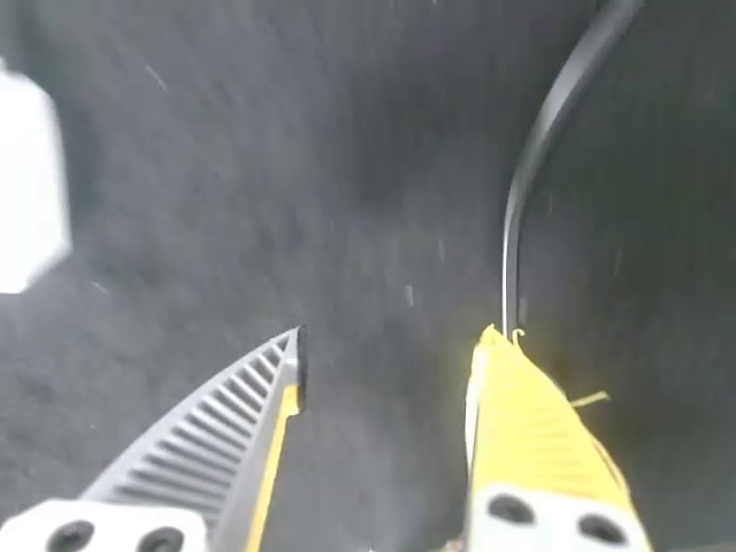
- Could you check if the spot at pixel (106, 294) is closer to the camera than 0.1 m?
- No.
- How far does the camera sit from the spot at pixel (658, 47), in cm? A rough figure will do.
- The depth is 13 cm.
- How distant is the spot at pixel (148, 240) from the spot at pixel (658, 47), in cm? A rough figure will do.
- They're about 15 cm apart.
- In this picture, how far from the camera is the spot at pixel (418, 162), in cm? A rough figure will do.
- 14 cm, roughly.
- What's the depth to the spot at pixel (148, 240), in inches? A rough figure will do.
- Close to 6 in.
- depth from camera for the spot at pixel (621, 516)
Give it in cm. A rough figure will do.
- Maybe 7 cm.
